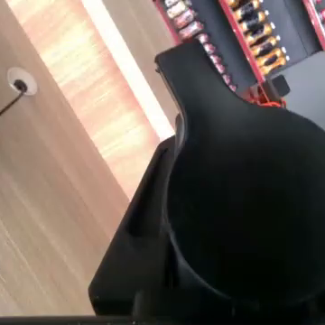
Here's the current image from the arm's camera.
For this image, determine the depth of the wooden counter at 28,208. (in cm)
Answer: About 52.9 cm from the camera.
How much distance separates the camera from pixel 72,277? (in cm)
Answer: Approximately 54.8 cm.
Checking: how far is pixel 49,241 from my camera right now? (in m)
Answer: Around 0.538 m.
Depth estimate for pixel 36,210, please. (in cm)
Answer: Estimated at 53.9 cm.
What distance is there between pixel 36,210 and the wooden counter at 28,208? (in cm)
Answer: Looks like 1.5 cm.
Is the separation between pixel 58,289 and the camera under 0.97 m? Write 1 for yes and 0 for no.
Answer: 1
